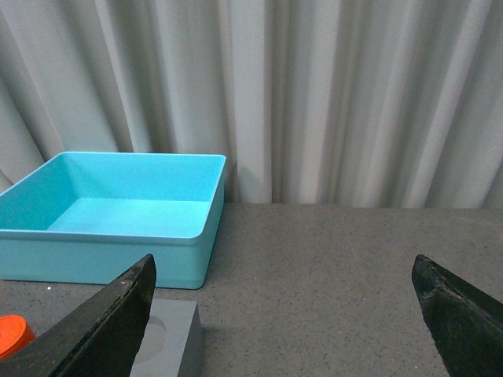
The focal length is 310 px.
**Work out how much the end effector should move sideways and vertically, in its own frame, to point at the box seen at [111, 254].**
The alignment correction needed for the box seen at [111, 254] in gripper coordinates is 7.4 inches to the left and 7.8 inches down.

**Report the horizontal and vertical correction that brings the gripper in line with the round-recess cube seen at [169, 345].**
The move is 3.2 inches to the left and 7.3 inches down.

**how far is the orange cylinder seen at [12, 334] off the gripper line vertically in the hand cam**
7.3 inches down in the wrist view.

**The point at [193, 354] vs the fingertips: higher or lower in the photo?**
In the photo, the point at [193, 354] appears lower than the fingertips.

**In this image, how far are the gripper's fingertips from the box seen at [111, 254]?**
Around 14.1 inches, I'd say.

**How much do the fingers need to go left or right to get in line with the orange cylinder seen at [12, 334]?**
Just about 9.0 inches to the left.

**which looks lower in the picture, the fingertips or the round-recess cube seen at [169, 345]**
In the picture, the round-recess cube seen at [169, 345] appears lower than the fingertips.

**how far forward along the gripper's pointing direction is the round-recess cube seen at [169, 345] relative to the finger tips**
3.7 inches along the approach axis.

